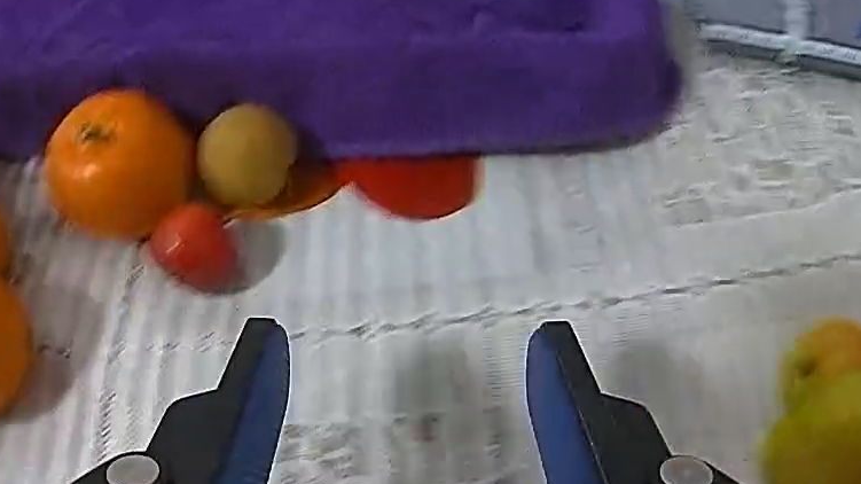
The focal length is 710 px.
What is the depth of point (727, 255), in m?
0.173
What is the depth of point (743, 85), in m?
0.219
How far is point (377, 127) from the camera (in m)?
0.200
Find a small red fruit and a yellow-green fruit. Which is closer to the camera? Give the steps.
Small red fruit: pixel (190, 240), depth ~ 17.2 cm
Yellow-green fruit: pixel (859, 442), depth ~ 13.1 cm
Comparison: 13.1 < 17.2
Closer: yellow-green fruit
